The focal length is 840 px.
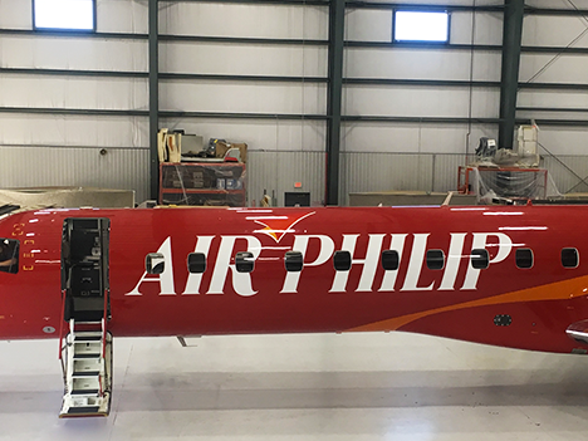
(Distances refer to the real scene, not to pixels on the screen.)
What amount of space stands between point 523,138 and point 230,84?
8.95 metres

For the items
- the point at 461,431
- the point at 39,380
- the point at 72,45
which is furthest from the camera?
the point at 72,45

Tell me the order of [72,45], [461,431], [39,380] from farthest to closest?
[72,45] > [39,380] > [461,431]

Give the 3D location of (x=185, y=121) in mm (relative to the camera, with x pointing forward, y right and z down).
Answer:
(26021, -3274, -2990)

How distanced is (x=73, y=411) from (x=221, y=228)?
3145mm

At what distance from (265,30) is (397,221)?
15.1 m

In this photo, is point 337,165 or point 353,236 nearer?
point 353,236

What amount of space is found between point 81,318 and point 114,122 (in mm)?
14909

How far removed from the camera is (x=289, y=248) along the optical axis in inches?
461

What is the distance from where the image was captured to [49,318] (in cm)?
1165

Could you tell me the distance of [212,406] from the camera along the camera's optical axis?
11.8m

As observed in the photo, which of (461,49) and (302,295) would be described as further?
(461,49)

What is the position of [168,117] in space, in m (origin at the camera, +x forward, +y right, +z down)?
(25.90, -3.75, -3.08)

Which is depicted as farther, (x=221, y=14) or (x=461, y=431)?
(x=221, y=14)

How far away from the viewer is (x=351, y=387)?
1266 centimetres

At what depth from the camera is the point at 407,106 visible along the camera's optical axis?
26.4 meters

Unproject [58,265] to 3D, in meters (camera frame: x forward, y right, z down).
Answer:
(11.60, -3.19, 0.63)

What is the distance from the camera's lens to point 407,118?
86.7 feet

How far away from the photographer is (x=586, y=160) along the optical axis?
1058 inches

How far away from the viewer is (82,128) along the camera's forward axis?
25.7 m

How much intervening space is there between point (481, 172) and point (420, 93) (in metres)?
3.59

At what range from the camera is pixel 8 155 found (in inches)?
1005

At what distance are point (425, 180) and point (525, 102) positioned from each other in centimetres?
405
